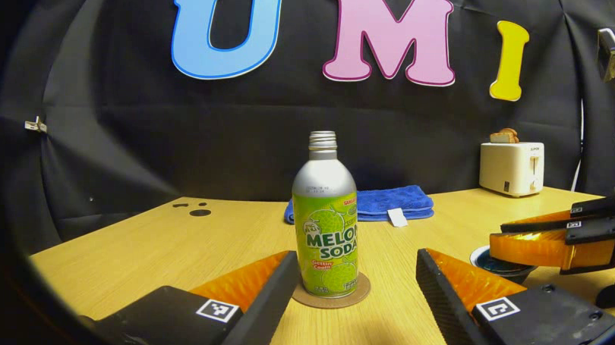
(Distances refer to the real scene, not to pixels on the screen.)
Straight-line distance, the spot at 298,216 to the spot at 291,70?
~45.2 centimetres
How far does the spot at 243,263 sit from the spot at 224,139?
~38.2 centimetres
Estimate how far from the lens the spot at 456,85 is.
~53.9 centimetres
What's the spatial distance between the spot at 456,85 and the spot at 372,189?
~41.6 centimetres
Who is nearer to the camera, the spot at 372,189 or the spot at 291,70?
The spot at 291,70
